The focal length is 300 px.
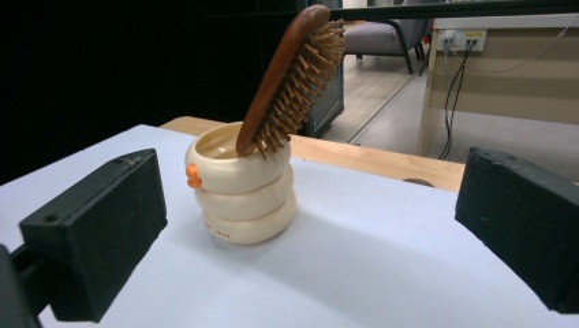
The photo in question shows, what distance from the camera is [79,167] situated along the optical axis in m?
0.485

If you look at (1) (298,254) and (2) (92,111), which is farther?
(2) (92,111)

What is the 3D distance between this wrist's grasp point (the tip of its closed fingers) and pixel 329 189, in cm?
26.1

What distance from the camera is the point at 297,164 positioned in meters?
0.423

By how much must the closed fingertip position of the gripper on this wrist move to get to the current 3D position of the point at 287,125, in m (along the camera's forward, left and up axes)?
(0.122, 0.010, 0.037)

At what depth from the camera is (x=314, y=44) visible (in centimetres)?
20.2

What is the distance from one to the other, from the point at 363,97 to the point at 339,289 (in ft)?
8.384

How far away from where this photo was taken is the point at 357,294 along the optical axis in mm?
241

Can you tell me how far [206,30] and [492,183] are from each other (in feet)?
4.872

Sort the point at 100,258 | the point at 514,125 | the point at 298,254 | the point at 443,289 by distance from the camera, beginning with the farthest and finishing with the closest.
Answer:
the point at 514,125 → the point at 298,254 → the point at 443,289 → the point at 100,258

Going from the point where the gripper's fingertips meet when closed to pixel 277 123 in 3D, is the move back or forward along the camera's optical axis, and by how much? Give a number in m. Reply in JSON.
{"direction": "forward", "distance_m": 0.114}

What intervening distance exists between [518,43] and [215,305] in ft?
4.610

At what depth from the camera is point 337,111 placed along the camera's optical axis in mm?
2150

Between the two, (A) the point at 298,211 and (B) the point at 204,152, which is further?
(A) the point at 298,211

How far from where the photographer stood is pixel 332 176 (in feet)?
1.284

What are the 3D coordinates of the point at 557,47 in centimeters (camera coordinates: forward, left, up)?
(106.2, -96.7, 41.9)

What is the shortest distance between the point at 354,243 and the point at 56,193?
421mm

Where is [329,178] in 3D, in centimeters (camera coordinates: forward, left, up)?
(38.8, -5.3, -1.9)

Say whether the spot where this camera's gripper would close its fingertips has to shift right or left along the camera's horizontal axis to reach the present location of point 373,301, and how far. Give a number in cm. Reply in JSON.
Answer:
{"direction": "right", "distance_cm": 5.8}

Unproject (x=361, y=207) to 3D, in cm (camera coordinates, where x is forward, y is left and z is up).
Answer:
(33.5, -8.1, -4.9)

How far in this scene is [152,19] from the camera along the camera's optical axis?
4.131 feet

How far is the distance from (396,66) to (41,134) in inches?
129.13

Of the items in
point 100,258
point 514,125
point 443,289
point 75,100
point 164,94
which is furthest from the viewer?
point 514,125

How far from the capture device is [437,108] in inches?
55.56

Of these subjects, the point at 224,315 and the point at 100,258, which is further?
the point at 224,315

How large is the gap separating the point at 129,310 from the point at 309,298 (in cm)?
15.3

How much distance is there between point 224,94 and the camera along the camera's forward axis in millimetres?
1539
